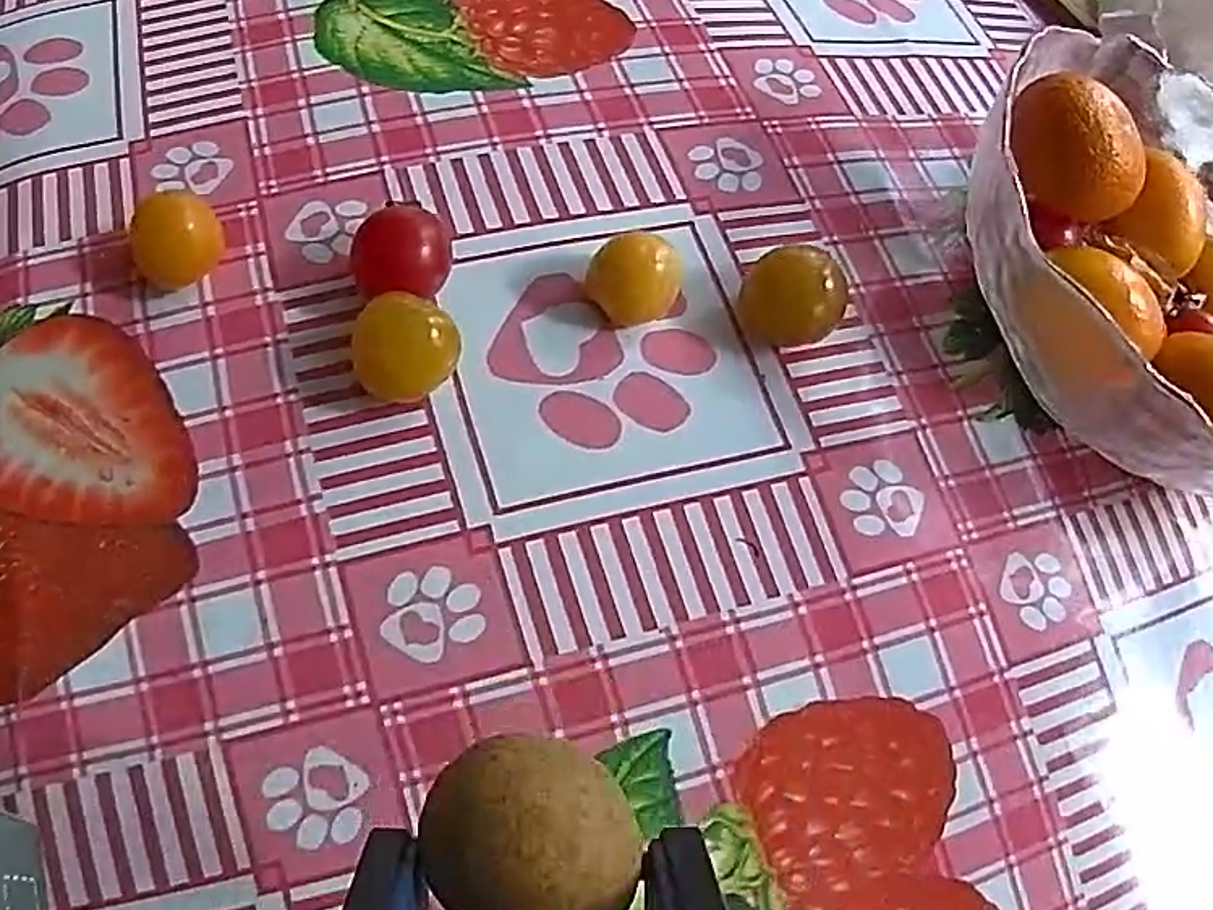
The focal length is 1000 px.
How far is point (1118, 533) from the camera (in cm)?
21.2
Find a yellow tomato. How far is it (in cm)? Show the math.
Position in the image: (405, 345)
Edge pixels: (404, 292), (404, 402)
Apparent size = 402 - 292 = 110 px
Actual size ~ 2.2 cm
Depth = focal length * actual size / apparent size = 1000 * 2.2 / 110 = 20.0 cm
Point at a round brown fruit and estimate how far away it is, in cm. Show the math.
Position in the image: (530, 842)
Edge pixels: (428, 791), (632, 894)
Apparent size = sqrt((632 - 428)**2 + (894 - 791)**2) = 229 px
Actual size ~ 2.7 cm
Depth = focal length * actual size / apparent size = 1000 * 2.7 / 229 = 11.8 cm
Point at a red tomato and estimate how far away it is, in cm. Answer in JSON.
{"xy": [405, 251], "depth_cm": 19.5}
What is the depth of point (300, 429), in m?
0.199
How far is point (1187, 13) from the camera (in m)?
0.235
